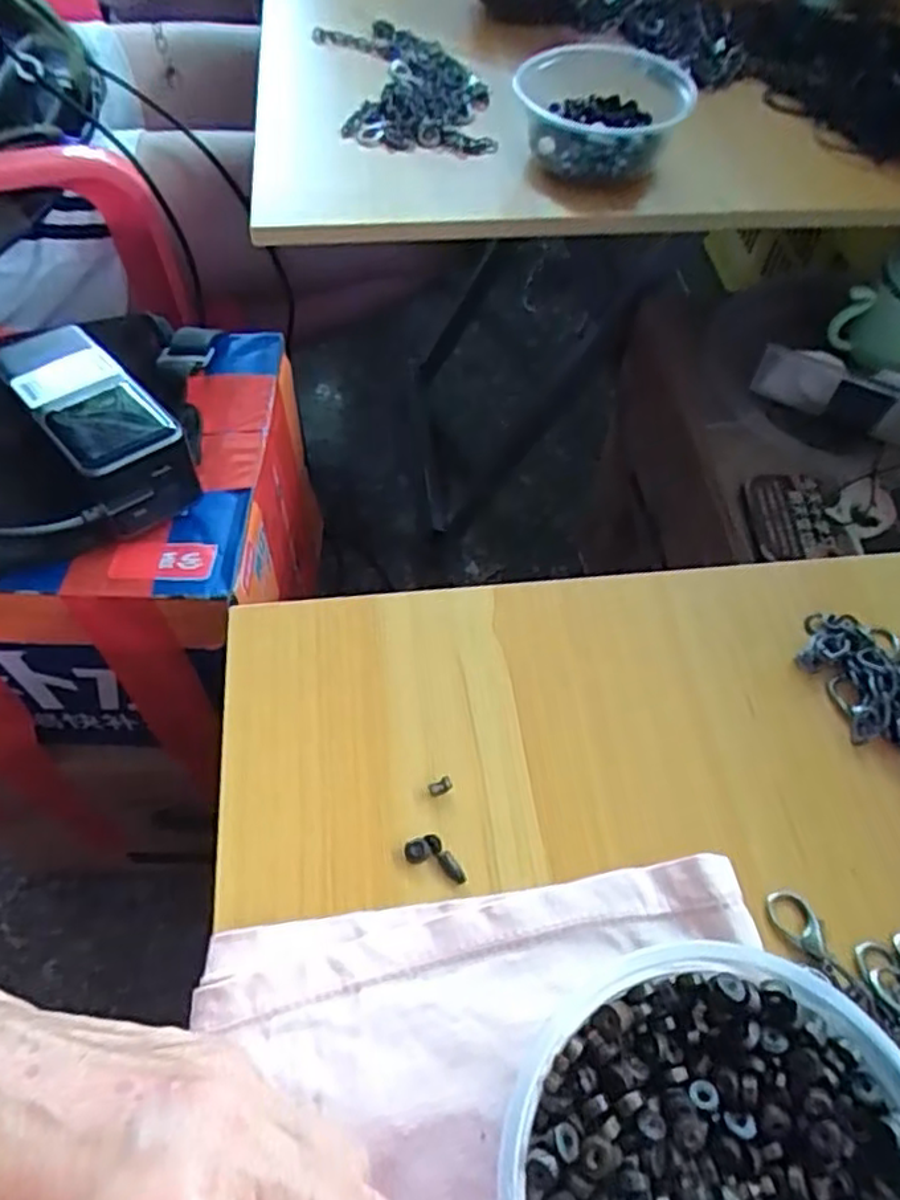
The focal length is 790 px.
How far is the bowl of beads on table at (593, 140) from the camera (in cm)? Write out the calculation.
Edges: (514, 94), (697, 94)
True span ~ 11.9 cm
Span in pixels = 697 - 514 = 183 px
Depth = focal length * true span / span in pixels = 790 * 11.9 / 183 = 51.4 cm
